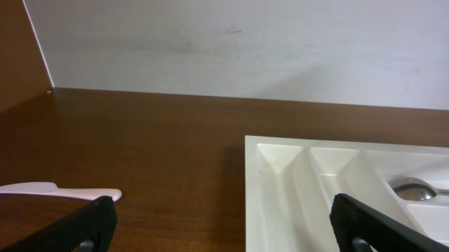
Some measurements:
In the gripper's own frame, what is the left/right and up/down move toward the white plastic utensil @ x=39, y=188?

left 10.4 inches, down 5.8 inches

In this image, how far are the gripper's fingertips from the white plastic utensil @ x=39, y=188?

about 13.8 inches

